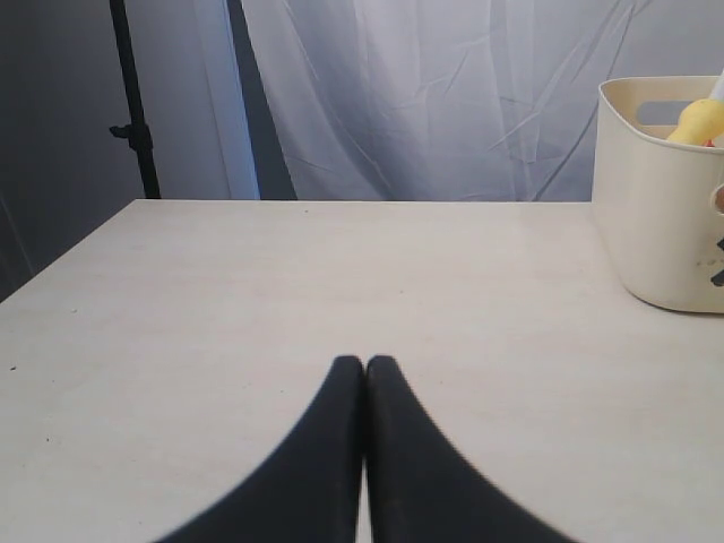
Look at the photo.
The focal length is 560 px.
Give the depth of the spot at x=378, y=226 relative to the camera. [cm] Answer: The depth is 64.3 cm.
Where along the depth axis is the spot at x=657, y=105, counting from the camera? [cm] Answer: I'd estimate 62.1 cm.
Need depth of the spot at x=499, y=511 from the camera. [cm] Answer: The depth is 6.5 cm.
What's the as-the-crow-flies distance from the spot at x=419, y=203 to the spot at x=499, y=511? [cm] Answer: About 63.6 cm, straight-line.
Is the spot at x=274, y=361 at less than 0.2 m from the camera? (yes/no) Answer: no
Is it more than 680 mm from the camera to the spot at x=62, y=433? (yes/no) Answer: no
